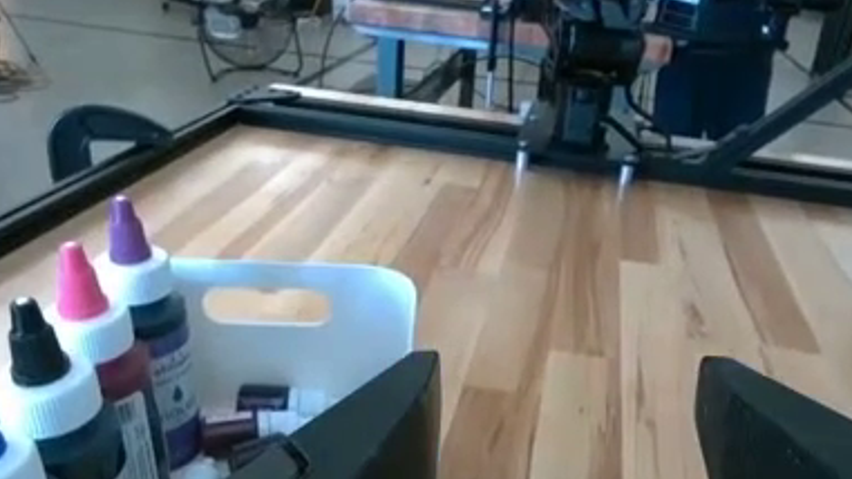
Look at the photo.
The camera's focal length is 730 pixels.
The small purple bottle at [137, 278] is positioned to the gripper's left.
Depth-wise, along the approach, the small purple bottle at [137, 278] lies in front of the fingers by 6.4 inches.
